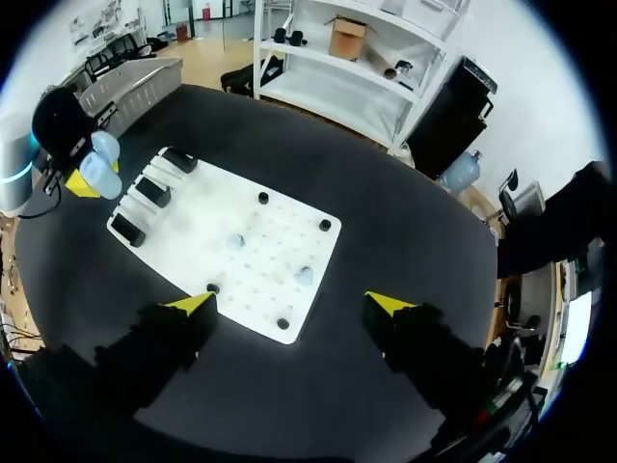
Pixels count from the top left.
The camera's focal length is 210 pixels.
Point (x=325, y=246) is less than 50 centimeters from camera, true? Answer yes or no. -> Yes.
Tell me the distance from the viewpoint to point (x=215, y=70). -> About 164.8 centimeters.
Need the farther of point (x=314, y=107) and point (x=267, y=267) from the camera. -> Point (x=314, y=107).
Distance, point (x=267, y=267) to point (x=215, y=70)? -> About 242.7 centimeters.
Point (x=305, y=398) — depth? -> About 16.4 centimeters.
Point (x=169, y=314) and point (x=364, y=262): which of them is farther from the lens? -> Point (x=364, y=262).
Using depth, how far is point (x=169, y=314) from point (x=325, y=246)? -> About 19.4 centimeters.
